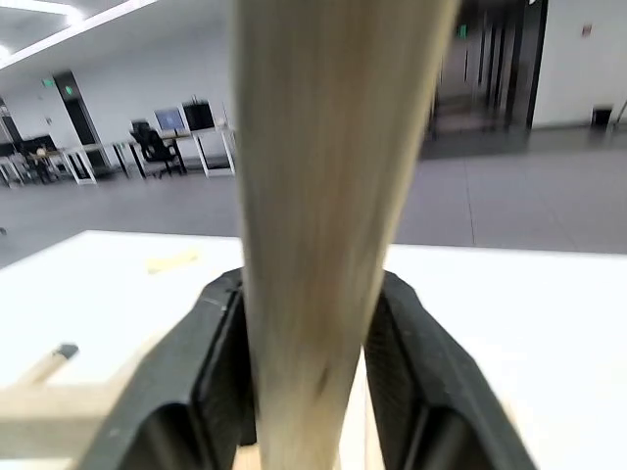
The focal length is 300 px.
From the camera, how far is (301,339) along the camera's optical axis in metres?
0.062

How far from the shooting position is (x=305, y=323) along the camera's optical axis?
0.198 ft

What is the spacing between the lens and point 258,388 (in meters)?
0.073

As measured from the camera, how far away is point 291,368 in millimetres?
66

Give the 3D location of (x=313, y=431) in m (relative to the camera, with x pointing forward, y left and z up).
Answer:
(0.078, 0.000, -0.047)

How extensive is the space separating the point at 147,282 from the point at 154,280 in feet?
0.033

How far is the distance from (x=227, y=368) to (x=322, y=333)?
0.070 ft

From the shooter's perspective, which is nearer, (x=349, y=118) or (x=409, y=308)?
(x=349, y=118)

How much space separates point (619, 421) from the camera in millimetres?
199

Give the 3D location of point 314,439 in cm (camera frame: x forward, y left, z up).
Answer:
(8.1, -0.1, -5.0)

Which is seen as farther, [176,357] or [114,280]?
[114,280]

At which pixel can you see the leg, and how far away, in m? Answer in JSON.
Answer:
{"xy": [323, 197], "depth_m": 0.051}

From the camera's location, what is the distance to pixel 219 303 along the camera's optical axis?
0.222 feet

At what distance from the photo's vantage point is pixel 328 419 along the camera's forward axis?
0.078 m

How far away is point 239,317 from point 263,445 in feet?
0.133

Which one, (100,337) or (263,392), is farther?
(100,337)

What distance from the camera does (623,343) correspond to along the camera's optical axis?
250 millimetres
